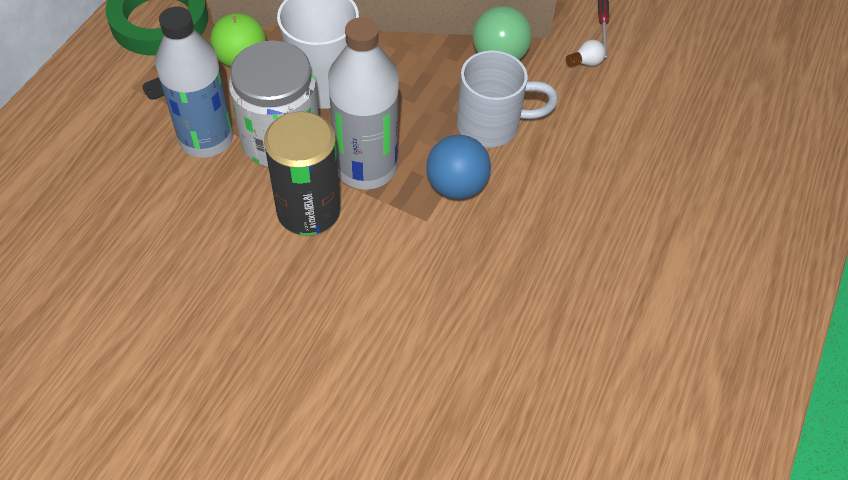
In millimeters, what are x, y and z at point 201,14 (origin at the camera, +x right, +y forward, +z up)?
(-258, 1076, 262)

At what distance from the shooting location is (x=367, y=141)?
91.0cm

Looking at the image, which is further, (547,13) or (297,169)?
(547,13)

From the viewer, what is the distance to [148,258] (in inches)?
36.32

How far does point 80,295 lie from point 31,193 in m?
0.14

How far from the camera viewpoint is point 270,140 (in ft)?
2.80

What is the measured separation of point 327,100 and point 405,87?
0.09 metres

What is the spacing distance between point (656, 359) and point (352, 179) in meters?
0.35

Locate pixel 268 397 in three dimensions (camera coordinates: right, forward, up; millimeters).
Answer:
(-142, 847, -144)

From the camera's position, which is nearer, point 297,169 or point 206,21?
point 297,169

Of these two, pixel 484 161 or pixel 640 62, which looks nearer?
pixel 484 161

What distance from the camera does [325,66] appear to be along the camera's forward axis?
38.11 inches

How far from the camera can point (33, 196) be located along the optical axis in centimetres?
95.9

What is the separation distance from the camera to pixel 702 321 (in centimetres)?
90.4

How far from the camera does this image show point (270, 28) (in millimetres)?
1100

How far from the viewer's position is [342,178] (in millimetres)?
978

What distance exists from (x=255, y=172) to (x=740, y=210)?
515mm
